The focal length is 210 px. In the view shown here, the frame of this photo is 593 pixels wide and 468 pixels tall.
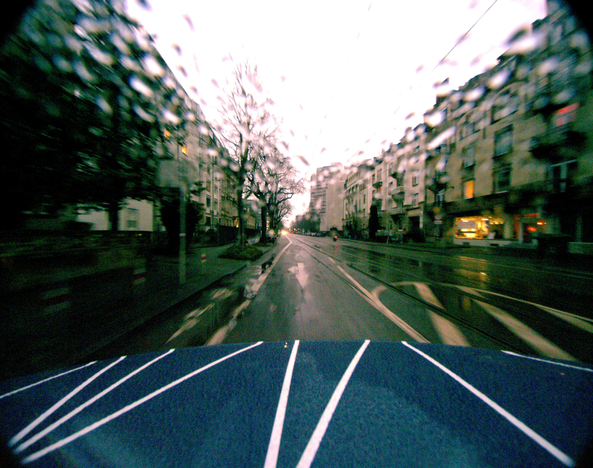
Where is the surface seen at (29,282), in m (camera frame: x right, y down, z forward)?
(-6.38, 1.10, 4.95)

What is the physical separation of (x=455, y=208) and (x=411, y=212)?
25.7 feet

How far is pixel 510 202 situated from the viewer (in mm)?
17644

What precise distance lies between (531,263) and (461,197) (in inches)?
541

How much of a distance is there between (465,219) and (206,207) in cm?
3485

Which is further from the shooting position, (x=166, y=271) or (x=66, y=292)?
(x=166, y=271)

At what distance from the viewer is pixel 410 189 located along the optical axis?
108ft

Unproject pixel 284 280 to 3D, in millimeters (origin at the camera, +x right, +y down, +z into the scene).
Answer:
(-458, 1571, 7401)

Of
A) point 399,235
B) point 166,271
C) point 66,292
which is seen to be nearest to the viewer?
point 66,292

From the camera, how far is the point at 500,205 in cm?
1913

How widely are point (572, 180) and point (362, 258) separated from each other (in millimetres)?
16785

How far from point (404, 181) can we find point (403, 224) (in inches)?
274

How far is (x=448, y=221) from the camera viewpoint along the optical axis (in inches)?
990

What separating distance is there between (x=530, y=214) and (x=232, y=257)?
78.6 ft

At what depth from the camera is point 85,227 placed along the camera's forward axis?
9.93 meters

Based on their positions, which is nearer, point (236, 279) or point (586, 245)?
point (236, 279)

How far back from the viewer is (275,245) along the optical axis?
24630 mm

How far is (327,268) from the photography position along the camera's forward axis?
9.54m

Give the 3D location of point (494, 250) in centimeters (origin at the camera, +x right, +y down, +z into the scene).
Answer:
(1681, 122, 1783)

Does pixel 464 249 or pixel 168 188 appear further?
pixel 464 249

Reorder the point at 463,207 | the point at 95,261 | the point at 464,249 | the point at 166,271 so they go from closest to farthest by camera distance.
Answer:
1. the point at 95,261
2. the point at 166,271
3. the point at 464,249
4. the point at 463,207

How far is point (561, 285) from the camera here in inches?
265

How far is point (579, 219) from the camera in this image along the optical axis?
14229 millimetres
